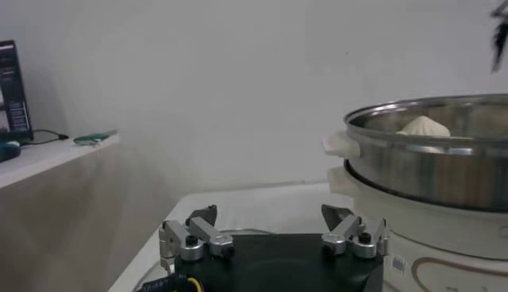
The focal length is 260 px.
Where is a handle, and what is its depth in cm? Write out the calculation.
Pixel: (341, 146)
Endpoints: (322, 144), (359, 144)
Apparent span = 359 - 322 = 37 px
Physical span ≈ 4.8 cm
Depth = focal length * physical span / apparent span = 260 * 4.8 / 37 = 33.7 cm
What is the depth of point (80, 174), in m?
0.78
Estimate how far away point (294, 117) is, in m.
0.68
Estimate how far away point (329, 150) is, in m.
0.35
